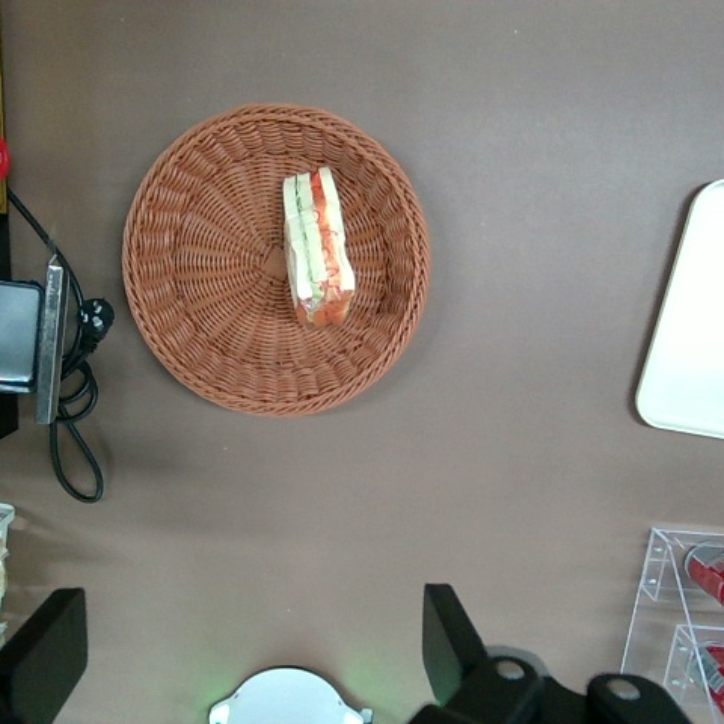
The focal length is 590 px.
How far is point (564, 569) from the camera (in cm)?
67.5
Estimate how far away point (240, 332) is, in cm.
60.3
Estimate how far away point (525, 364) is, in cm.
62.7
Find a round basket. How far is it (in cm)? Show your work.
Location: (204, 263)
Endpoints: (276, 106), (276, 415)
Size in pixels = 415 - 106 = 309 px
Real size ~ 28.8 cm
Distance from the camera = focal length * real size / size in pixels = 590 * 28.8 / 309 = 55.0 cm
